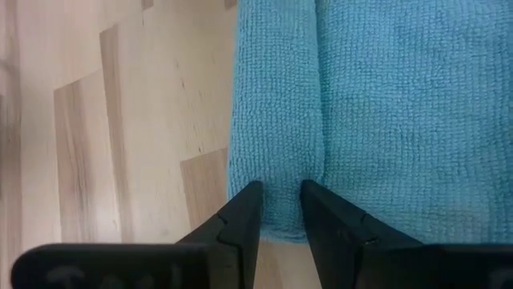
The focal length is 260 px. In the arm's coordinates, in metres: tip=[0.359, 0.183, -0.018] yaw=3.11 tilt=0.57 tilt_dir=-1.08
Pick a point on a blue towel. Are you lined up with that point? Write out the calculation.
Blue towel: at (373, 112)
Where the gripper would land: (281, 190)
Error right in the image ≈ 0.037 m
Error up in the image ≈ 0.032 m
Image right, in the arm's axes = (cos(yaw), sin(yaw)) = (cos(3.11), sin(3.11)) = (-1.000, 0.032)
Image up, in the arm's axes = (-sin(yaw), cos(yaw)) = (-0.032, -1.000)
Move = error right · image right + error up · image up = 0.037 · (-1.000, 0.032) + 0.032 · (-0.032, -1.000) = (-0.038, -0.031) m
Target = tip + move = (0.359, 0.183) + (-0.038, -0.031) = (0.321, 0.152) m
Distance to move = √((-0.038)² + (-0.031)²) = 0.049 m
Lined up (within 0.02 m)? 0.049 ≥ 0.02, so no
